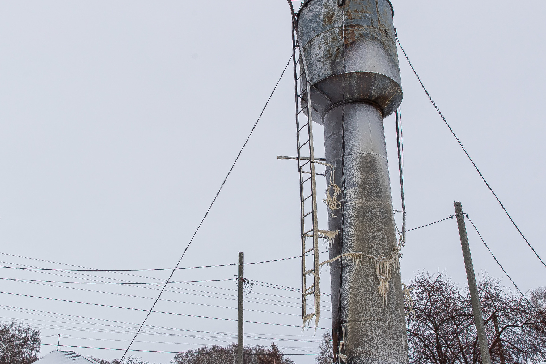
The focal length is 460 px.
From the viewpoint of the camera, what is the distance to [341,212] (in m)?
7.65

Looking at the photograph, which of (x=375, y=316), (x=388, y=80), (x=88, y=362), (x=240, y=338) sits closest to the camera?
(x=375, y=316)

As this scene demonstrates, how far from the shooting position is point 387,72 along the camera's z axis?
8.21m

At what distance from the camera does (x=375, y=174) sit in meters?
7.73

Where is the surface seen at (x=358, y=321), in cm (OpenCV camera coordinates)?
(128, 208, 694)

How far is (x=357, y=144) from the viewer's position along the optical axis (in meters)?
7.93

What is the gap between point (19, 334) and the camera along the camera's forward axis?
169 ft

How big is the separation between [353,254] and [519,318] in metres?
15.6

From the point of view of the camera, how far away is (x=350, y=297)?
7118mm

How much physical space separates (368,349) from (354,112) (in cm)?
395

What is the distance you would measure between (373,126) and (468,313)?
45.5ft

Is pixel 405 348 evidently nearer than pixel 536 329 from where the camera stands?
Yes

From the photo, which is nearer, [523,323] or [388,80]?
[388,80]

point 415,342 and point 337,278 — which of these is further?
point 415,342

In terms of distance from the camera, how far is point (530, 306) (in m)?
19.8

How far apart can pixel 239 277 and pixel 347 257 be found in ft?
35.0

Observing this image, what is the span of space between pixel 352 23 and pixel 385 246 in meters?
4.07

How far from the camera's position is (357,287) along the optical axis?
7.11 metres

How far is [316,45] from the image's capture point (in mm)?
8572

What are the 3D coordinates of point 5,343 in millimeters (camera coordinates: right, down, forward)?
(-27613, 16670, 47234)

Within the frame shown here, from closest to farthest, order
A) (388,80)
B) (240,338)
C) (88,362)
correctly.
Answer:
1. (388,80)
2. (240,338)
3. (88,362)

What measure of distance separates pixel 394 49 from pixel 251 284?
12.0 meters

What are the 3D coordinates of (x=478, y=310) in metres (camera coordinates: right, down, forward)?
(5.35, 3.33, 12.08)
